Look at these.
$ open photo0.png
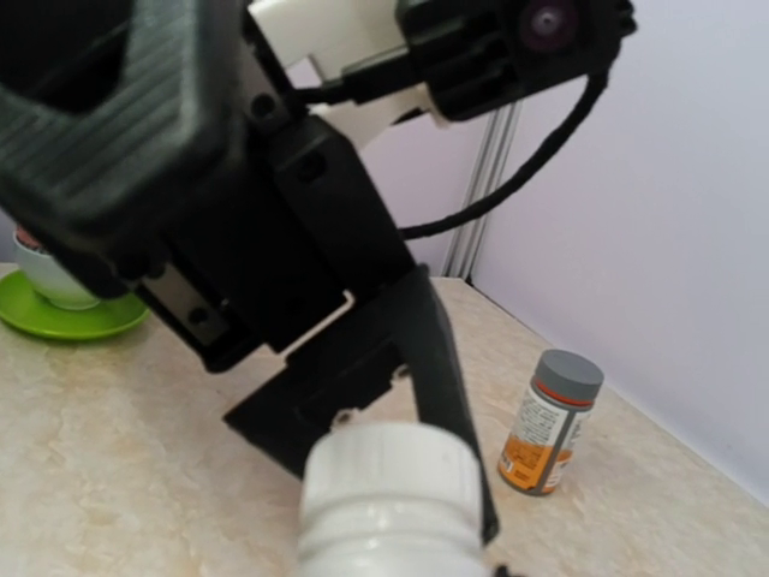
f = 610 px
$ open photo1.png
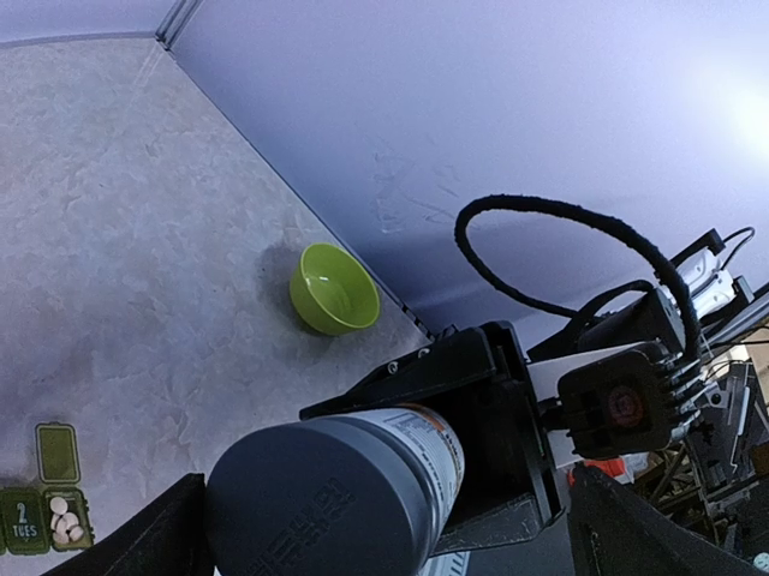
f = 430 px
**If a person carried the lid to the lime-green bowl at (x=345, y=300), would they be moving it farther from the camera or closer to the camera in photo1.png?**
Farther.

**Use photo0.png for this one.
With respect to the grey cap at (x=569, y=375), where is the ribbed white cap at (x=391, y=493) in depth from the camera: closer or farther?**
Closer.

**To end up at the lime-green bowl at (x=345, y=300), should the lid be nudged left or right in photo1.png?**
Right.

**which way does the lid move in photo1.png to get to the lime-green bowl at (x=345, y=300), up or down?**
Up.

